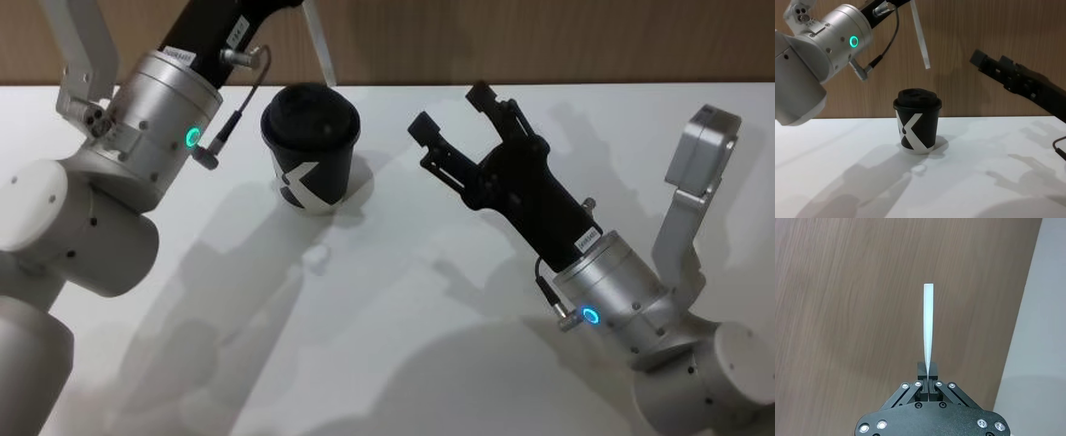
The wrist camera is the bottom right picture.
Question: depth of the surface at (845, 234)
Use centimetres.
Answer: 24.9 cm

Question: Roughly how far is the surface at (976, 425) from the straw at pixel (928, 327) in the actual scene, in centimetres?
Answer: 8.4 cm

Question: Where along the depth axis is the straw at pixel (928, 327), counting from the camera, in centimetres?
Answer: 16.2 cm

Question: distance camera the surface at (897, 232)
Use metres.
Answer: 0.302 m

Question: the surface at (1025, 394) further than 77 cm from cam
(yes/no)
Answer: no

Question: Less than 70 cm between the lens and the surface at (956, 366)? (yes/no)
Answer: yes

